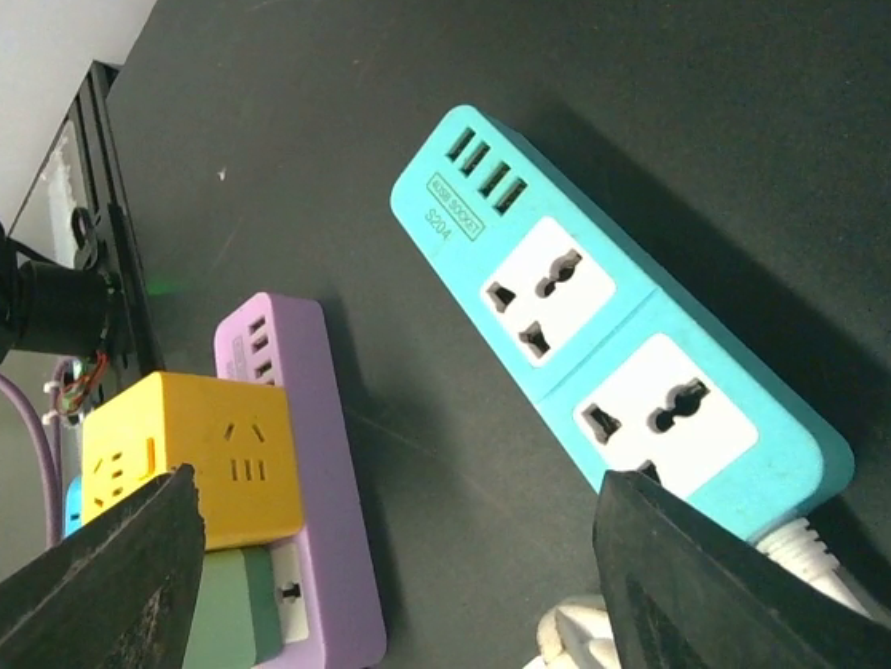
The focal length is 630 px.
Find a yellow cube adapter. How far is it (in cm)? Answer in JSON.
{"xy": [216, 425], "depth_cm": 22.8}
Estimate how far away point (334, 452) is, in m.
0.26
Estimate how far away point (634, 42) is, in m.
0.21
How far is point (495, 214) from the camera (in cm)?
20.2
